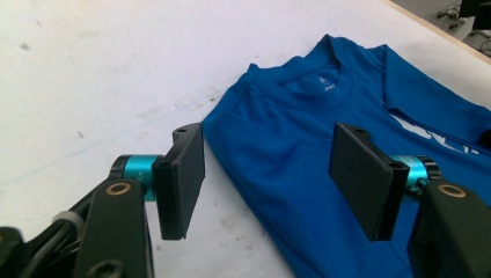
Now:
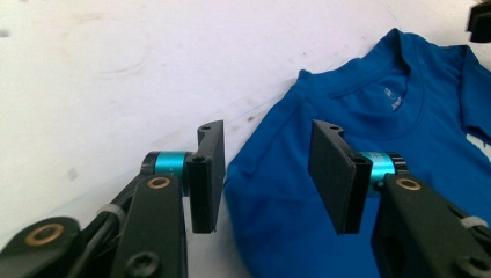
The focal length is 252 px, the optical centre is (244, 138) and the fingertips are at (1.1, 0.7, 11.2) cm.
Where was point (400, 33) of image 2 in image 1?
[330, 37]
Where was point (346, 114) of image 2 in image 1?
[287, 94]
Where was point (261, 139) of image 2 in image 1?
[219, 111]
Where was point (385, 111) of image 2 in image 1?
[318, 92]
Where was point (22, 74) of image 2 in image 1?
[41, 73]
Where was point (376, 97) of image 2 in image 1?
[312, 83]
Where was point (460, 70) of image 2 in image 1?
[384, 63]
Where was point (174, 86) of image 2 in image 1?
[154, 79]
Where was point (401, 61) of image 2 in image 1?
[334, 58]
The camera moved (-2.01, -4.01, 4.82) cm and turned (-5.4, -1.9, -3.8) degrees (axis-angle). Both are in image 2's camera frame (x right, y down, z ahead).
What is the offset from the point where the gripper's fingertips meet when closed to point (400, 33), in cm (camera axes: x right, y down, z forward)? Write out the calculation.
Match in image 1: (330, 37)
Lens distortion: small
Without the rotation = (330, 37) rotated by (5.4, 1.9, 3.8) degrees = (351, 13)
Parallax in x = 351 - 400 = -49 px
Pixels from centre = 351 - 244 = 107 px
Depth = (focal length * move right - pixels from centre * move ahead) / parallax = (252 * (-2.01) - 107 * 4.82) / (-49) = (-506.52 - 515.74) / (-49) = -1022.26 / (-49) = 20.9 cm
Right of the camera: about 13.1 cm
Down from the camera: about -8.8 cm
Offset = (right, down, depth) - fingertips = (13.1, -8.8, 20.9) - (1.1, 0.7, 11.2) = (12.0, -9.5, 9.7) cm
Between the fingers? no
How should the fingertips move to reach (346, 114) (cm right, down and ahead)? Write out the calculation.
Match in image 1: (287, 94)
Lens distortion: small
Without the rotation = (287, 94) rotated by (5.4, 1.9, 3.8) degrees = (300, 72)
Parallax in x = 300 - 346 = -46 px
Pixels from centre = 300 - 244 = 56 px
Depth = (focal length * move right - pixels from centre * move ahead) / parallax = (252 * (-2.01) - 56 * 4.82) / (-46) = (-506.52 - 269.92) / (-46) = -776.44 / (-46) = 16.9 cm
Right of the camera = (x - centre x) * depth / focal length = (346 - 244) * 16.9 / 252 = 6.8 cm
Down from the camera = (y - centre y) * depth / focal length = (114 - 138) * 16.9 / 252 = -1.6 cm
Offset = (right, down, depth) - fingertips = (6.8, -1.6, 16.9) - (1.1, 0.7, 11.2) = (5.7, -2.3, 5.7) cm
Between the fingers? no
